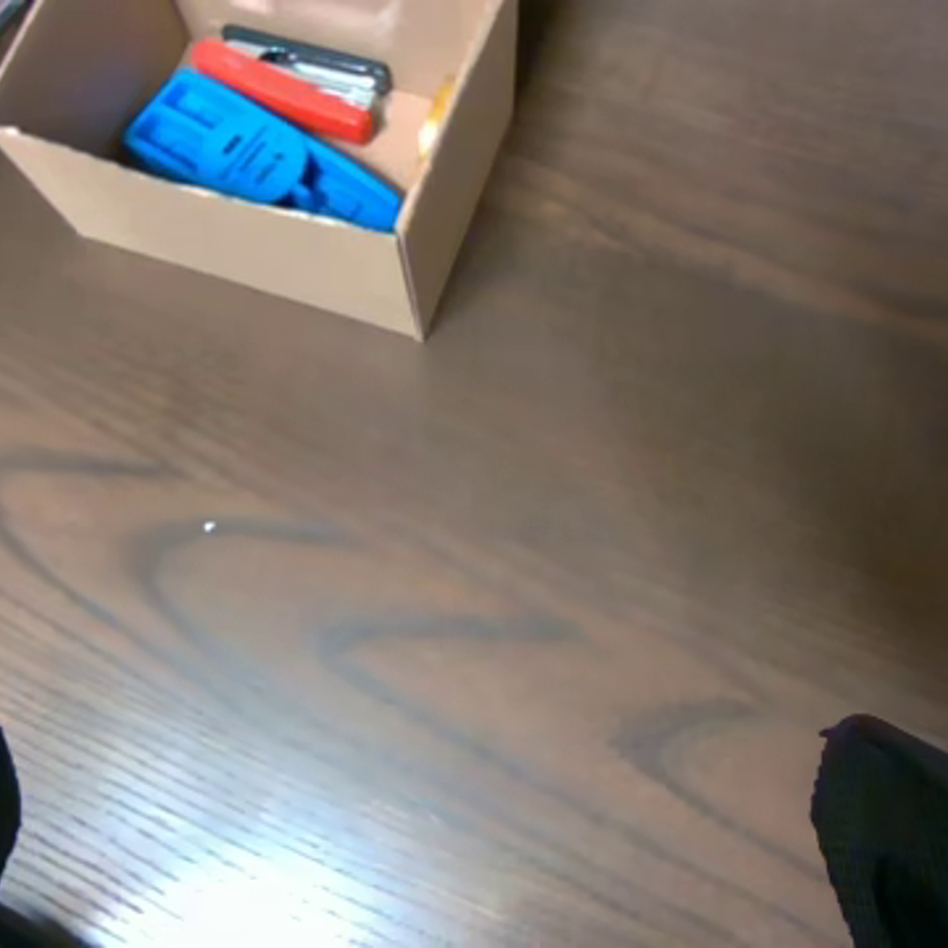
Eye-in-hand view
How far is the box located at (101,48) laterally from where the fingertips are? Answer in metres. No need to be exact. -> left by 0.15 metres
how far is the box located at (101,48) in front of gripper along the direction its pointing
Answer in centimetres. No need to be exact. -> 38 centimetres
